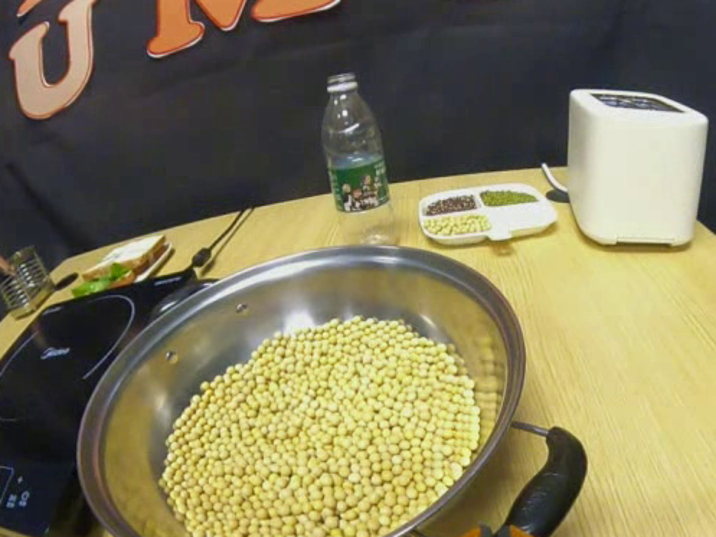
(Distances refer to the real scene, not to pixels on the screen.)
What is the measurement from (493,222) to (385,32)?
1.482 ft

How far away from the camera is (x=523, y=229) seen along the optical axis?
1.512 ft

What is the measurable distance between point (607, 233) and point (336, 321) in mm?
277

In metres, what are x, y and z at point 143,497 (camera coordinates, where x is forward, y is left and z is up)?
(0.213, 0.134, -0.135)

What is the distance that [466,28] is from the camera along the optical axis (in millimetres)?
659

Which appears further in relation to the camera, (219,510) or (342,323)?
(342,323)

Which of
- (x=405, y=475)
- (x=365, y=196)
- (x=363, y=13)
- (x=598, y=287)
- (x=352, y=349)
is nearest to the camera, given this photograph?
(x=405, y=475)

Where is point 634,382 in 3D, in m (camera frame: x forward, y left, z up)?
(0.249, -0.177, -0.081)

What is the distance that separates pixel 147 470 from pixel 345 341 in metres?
0.17

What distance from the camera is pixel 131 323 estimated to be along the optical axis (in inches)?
14.58

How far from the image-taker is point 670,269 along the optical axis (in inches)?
14.08

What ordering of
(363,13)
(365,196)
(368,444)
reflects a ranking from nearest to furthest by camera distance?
(368,444) < (365,196) < (363,13)

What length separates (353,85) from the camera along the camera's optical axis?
1.427ft

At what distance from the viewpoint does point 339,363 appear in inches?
12.15

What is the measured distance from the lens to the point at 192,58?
0.70 m

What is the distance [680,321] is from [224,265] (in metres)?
0.52

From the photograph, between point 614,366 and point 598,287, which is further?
point 598,287

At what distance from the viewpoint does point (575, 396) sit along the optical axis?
25.3cm

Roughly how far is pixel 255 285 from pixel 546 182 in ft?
1.53

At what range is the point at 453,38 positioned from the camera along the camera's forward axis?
2.201 feet

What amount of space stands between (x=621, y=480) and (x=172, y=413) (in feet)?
0.95

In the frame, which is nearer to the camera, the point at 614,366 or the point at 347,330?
the point at 614,366

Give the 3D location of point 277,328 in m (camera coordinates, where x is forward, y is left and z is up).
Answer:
(0.353, 0.064, -0.051)
